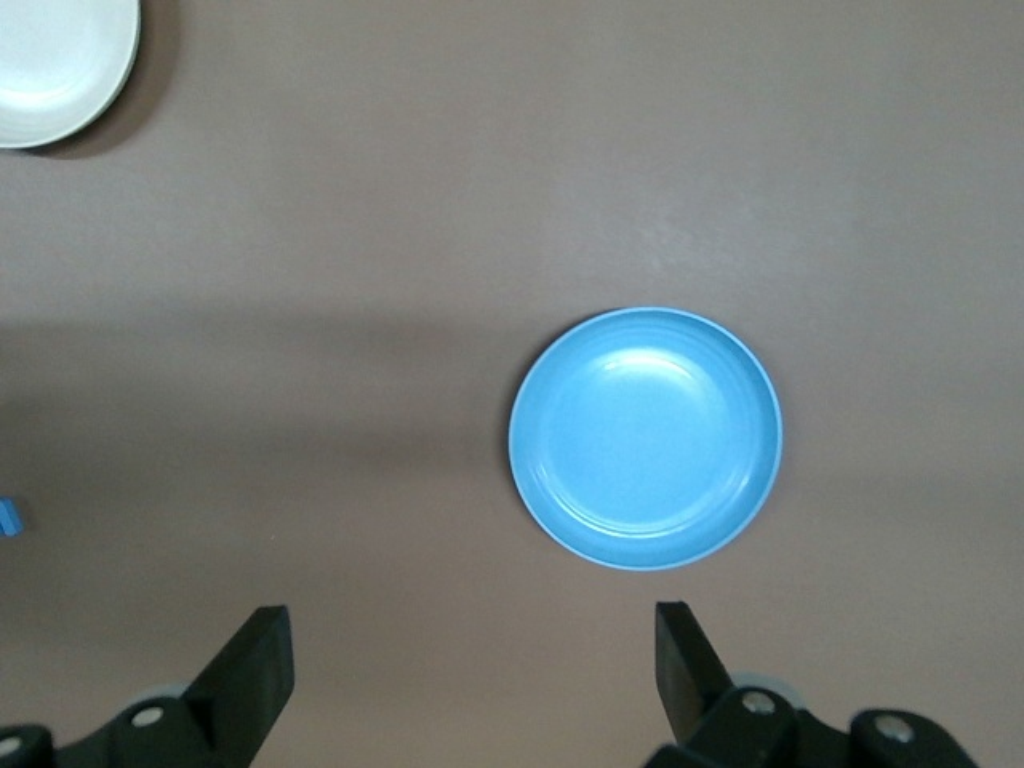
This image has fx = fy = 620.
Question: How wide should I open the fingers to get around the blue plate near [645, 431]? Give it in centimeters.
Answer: Maybe 19.7 centimeters.

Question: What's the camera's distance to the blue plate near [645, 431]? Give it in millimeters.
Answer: About 467 millimeters.

